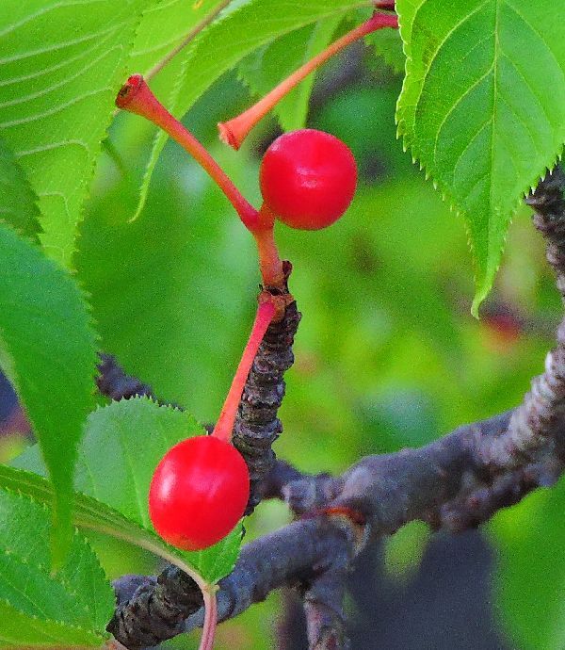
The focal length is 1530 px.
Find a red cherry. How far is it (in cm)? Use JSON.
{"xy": [198, 493], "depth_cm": 14.3}
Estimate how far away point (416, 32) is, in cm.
13.4
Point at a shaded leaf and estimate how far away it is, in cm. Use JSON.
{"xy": [133, 469], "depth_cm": 19.0}
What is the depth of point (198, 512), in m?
0.144
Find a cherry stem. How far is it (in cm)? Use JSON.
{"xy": [283, 88], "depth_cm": 15.1}
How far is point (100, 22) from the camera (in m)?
0.138
